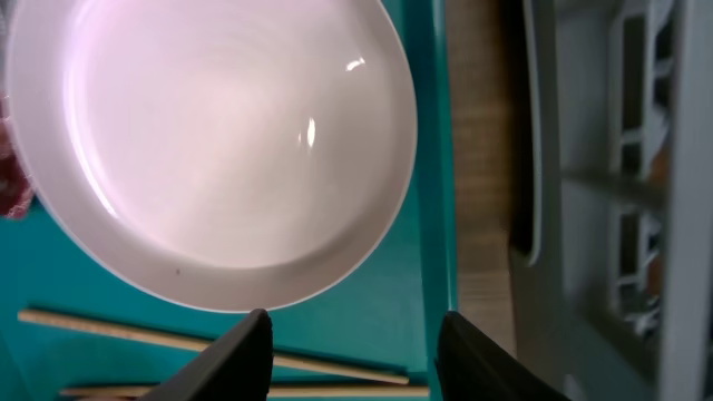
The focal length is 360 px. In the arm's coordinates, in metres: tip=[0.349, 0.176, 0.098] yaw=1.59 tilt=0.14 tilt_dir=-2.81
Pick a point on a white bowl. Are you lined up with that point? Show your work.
White bowl: pixel (214, 113)
Where the gripper would land: (361, 216)
Error right in the image ~ -0.072 m
Error up in the image ~ 0.049 m
Image right, in the arm's axes = (cos(yaw), sin(yaw)) = (cos(1.59), sin(1.59)) = (-0.019, 1.000)
Image up, in the arm's axes = (-sin(yaw), cos(yaw)) = (-1.000, -0.019)
Move = error right * image right + error up * image up = -0.072 * (-0.019, 1.000) + 0.049 * (-1.000, -0.019) = (-0.048, -0.073) m
Target = tip + move = (0.349, 0.176) + (-0.048, -0.073) = (0.301, 0.103) m
Distance to move = sqrt((-0.048)**2 + (-0.073)**2) = 0.087 m
Lined up (within 0.02 m)? 0.087 >= 0.02, so no
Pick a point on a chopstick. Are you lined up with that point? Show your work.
Chopstick: pixel (36, 316)
Where the gripper would land: (361, 216)
Error right in the image ~ -0.200 m
Error up in the image ~ -0.075 m
Image right, in the arm's axes = (cos(yaw), sin(yaw)) = (cos(1.59), sin(1.59)) = (-0.019, 1.000)
Image up, in the arm's axes = (-sin(yaw), cos(yaw)) = (-1.000, -0.019)
Move = error right * image right + error up * image up = -0.200 * (-0.019, 1.000) + (-0.075) * (-1.000, -0.019) = (0.079, -0.199) m
Target = tip + move = (0.349, 0.176) + (0.079, -0.199) = (0.428, -0.023) m
Distance to move = sqrt(0.079**2 + (-0.199)**2) = 0.214 m
Lined up (within 0.02 m)? 0.214 >= 0.02, so no
